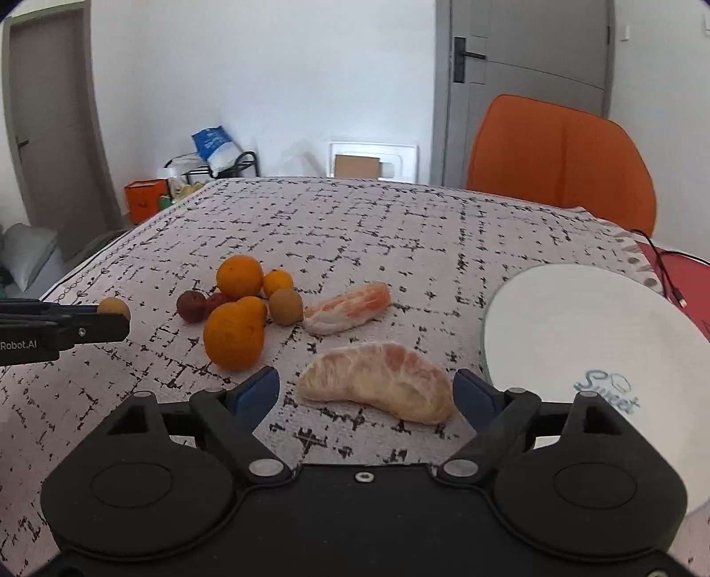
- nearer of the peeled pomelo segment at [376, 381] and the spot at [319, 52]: The peeled pomelo segment at [376, 381]
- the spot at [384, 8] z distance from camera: 114cm
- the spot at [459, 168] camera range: 153cm
